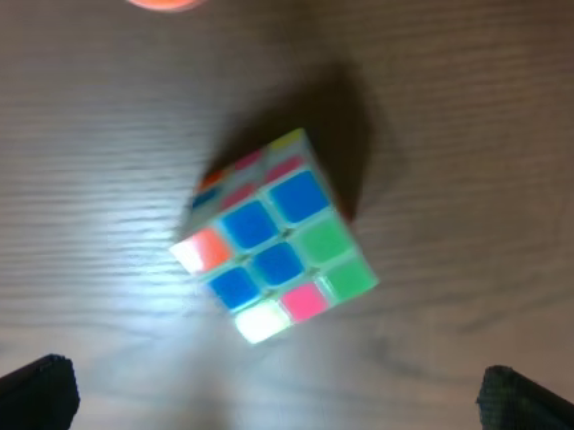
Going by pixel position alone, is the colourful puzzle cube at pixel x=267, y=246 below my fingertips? No
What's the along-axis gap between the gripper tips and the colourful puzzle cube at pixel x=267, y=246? Roughly 2.6 in
